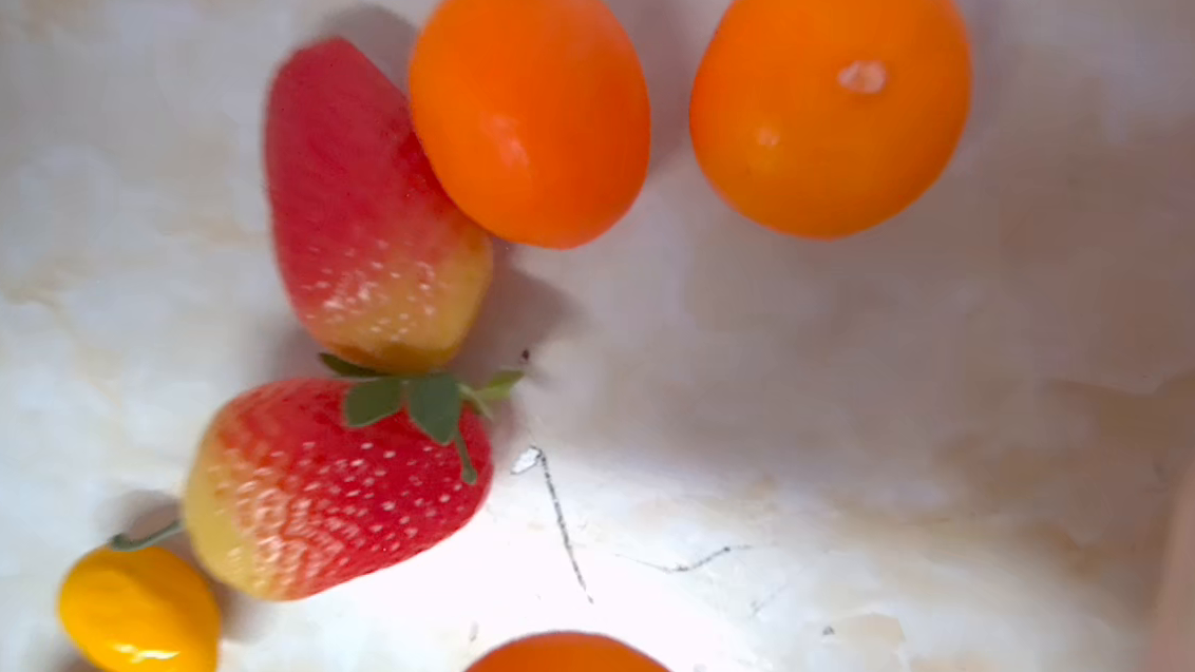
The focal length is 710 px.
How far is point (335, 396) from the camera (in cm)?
13.5
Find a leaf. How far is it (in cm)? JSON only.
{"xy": [373, 399], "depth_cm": 12.3}
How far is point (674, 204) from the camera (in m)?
0.141
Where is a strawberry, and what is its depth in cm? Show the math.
Position in the image: (386, 263)
Edge pixels: (274, 80), (445, 363)
Apparent size = sqrt((445 - 274)^2 + (363 - 80)^2) = 331 px
Real size ≈ 5.8 cm
Distance = focal length * real size / apparent size = 710 * 5.8 / 331 = 12.4 cm
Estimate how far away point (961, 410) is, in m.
0.139
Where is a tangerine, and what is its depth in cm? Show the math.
Position in the image: (837, 70)
Edge pixels: (715, 30), (954, 150)
Apparent size = sqrt((954 - 715)^2 + (150 - 30)^2) = 267 px
Real size ≈ 4.1 cm
Distance = focal length * real size / apparent size = 710 * 4.1 / 267 = 10.9 cm
